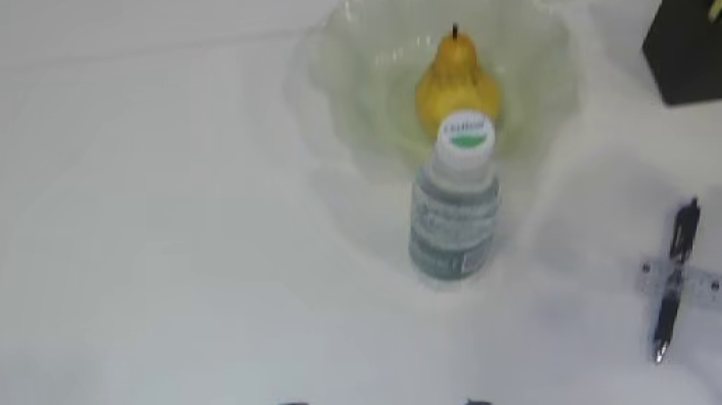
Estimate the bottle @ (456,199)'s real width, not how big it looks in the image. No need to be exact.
The span of the bottle @ (456,199) from edge to edge is 6 cm.

